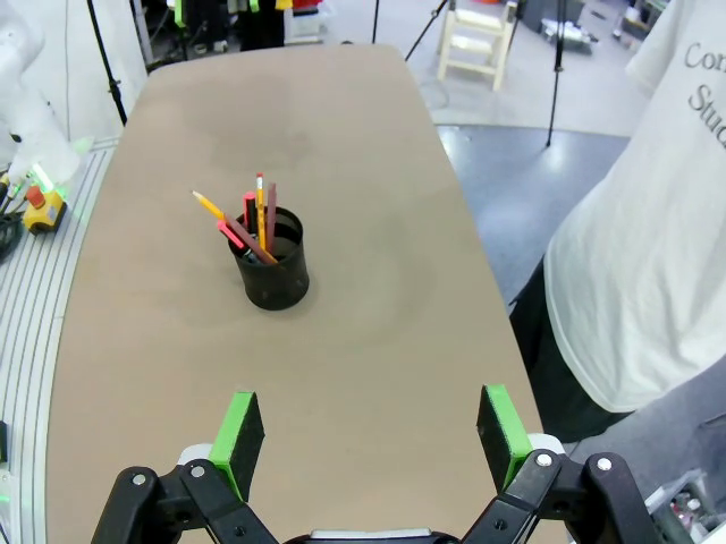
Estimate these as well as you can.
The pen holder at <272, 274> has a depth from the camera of 43 cm.
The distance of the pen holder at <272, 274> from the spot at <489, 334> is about 27 cm.
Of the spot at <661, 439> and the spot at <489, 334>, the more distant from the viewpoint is the spot at <661, 439>.
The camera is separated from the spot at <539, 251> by 175 cm.
